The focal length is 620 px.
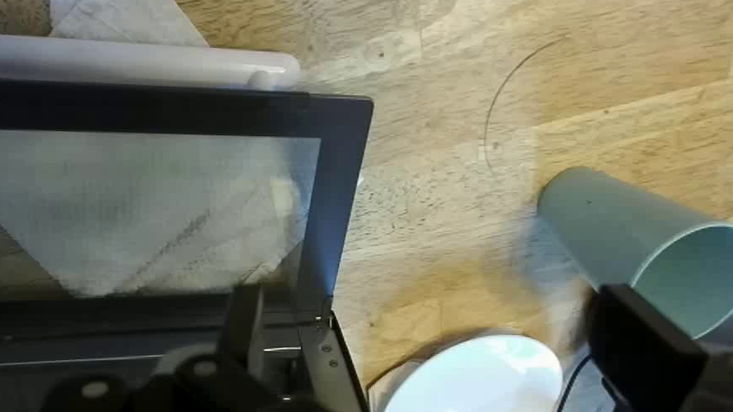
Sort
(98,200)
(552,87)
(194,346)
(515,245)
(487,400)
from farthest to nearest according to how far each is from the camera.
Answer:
1. (487,400)
2. (515,245)
3. (552,87)
4. (194,346)
5. (98,200)

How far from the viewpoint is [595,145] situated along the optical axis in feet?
1.597

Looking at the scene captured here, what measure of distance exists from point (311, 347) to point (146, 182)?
0.526 feet

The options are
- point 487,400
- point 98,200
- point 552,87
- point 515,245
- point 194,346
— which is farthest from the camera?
point 487,400

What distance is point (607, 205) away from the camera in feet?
1.432

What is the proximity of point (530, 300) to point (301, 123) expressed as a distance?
0.960ft

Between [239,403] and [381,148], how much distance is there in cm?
34.3

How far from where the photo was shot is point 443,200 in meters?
0.469

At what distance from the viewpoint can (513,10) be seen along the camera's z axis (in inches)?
16.47

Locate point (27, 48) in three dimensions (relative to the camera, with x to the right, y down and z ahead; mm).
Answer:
(-183, -85, 322)

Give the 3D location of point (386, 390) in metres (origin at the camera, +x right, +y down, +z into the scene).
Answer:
(0.017, 0.163, 0.539)

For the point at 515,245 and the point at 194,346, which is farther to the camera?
the point at 515,245

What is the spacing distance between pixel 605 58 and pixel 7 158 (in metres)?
0.398

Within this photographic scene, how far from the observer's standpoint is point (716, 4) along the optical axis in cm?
46.2

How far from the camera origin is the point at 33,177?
0.348 meters

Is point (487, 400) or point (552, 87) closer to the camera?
point (552, 87)

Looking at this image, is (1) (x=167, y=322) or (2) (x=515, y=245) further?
(2) (x=515, y=245)

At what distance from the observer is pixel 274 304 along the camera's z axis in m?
0.436

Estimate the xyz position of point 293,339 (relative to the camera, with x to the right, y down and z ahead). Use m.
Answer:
(-0.052, 0.095, 0.431)

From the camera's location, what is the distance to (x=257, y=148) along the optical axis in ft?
1.252

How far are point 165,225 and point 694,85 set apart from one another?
1.311 feet

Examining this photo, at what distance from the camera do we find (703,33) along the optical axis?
0.469 m
